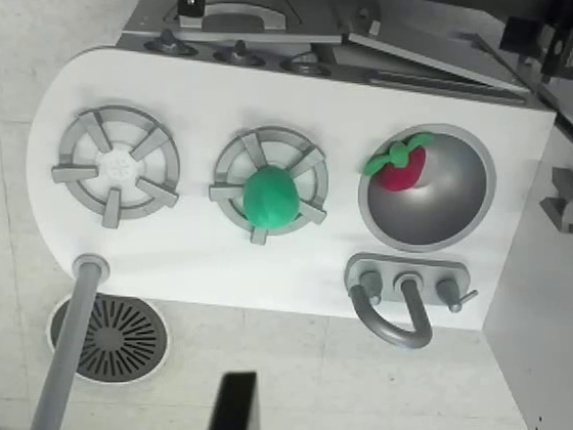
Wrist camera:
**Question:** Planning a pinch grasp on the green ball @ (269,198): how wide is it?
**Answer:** 6.4 centimetres

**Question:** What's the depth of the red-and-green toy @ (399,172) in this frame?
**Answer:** 87.9 centimetres

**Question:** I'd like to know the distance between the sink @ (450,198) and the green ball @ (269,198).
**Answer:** 23.1 centimetres

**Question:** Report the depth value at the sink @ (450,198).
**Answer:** 91.0 centimetres

